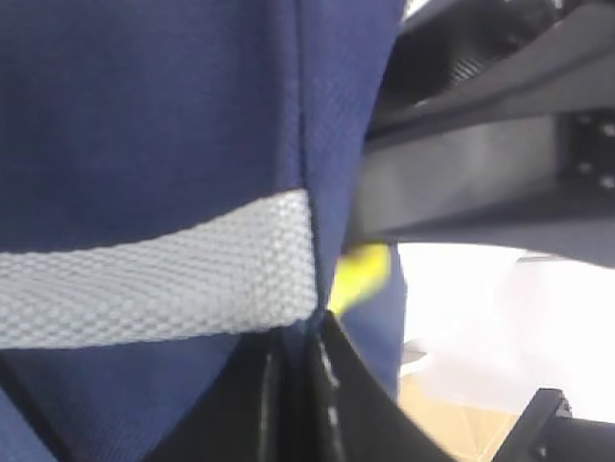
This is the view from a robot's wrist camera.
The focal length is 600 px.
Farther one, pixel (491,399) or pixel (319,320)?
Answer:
pixel (491,399)
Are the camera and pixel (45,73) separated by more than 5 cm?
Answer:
Yes.
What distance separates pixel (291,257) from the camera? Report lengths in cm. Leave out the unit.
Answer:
10.3
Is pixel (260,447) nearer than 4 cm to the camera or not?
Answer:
No.
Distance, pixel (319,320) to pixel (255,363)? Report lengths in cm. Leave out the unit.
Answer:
1.7
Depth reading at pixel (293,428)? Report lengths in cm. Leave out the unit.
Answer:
10.1
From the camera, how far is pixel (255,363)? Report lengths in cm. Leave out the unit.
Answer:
9.4
